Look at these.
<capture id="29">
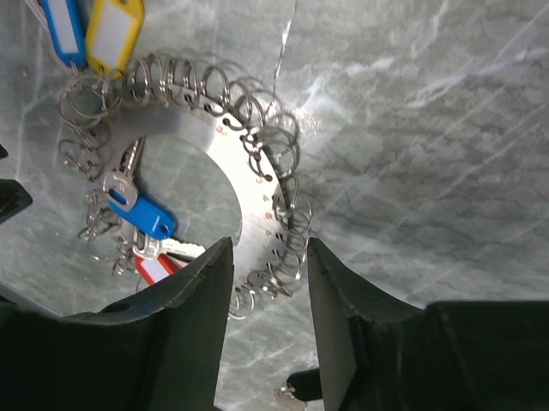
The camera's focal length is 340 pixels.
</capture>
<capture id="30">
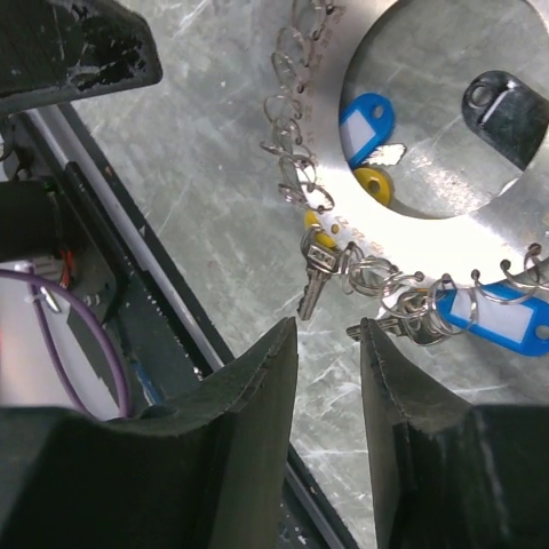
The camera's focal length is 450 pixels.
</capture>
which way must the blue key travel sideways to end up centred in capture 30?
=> left
